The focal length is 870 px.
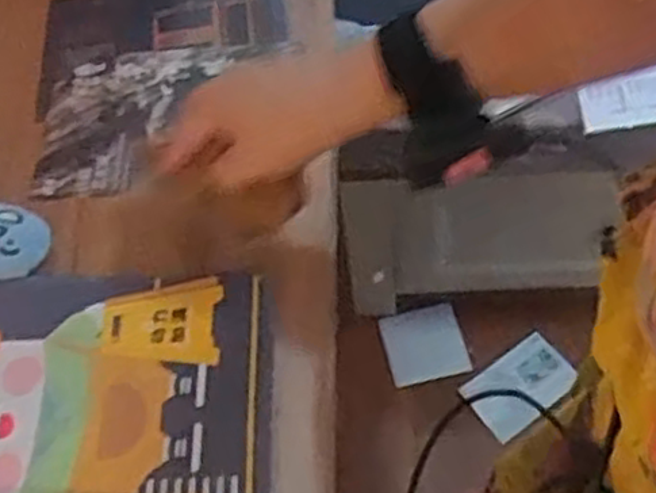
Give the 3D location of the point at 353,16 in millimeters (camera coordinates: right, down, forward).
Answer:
(31, -276, 1024)

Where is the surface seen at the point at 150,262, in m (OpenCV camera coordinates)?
(-0.122, 0.009, 0.606)

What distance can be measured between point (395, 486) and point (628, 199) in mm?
854

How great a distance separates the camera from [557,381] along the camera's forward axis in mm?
1314

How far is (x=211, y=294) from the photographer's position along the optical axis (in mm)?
591

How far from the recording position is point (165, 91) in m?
0.688

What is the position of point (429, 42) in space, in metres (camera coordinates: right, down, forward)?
(0.052, -0.105, 0.440)

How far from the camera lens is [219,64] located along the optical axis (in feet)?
2.298

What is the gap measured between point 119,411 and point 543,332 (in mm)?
949

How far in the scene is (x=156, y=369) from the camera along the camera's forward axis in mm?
563

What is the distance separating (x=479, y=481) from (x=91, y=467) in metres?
0.713

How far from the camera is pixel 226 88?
1.696ft

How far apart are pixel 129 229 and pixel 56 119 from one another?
0.127 m

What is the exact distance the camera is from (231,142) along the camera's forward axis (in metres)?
0.506

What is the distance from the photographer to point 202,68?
700 mm

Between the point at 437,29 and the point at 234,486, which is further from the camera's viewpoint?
the point at 234,486

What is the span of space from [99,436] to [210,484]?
0.247 ft

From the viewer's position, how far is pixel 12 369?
57.1cm

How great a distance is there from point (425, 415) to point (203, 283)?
0.797 meters
